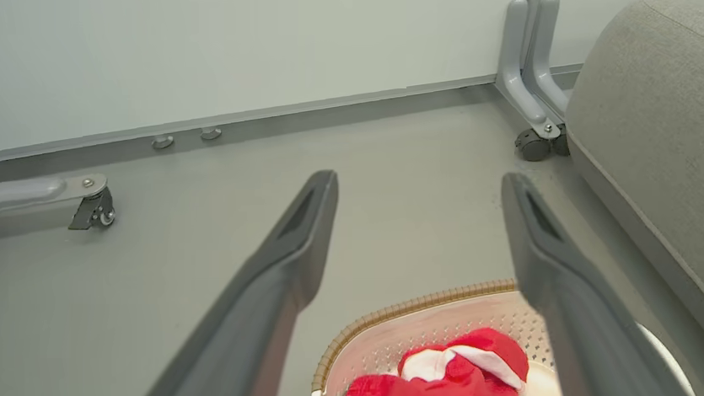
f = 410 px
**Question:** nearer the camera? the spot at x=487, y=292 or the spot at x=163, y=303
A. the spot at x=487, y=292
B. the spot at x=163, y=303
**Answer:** A

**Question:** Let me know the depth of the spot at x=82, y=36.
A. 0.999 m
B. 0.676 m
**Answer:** B

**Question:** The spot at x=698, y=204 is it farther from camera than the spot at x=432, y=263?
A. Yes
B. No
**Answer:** B

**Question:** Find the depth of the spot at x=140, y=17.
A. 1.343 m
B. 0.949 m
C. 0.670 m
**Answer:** C

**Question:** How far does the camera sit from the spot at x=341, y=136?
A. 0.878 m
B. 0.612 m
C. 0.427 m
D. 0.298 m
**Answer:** A

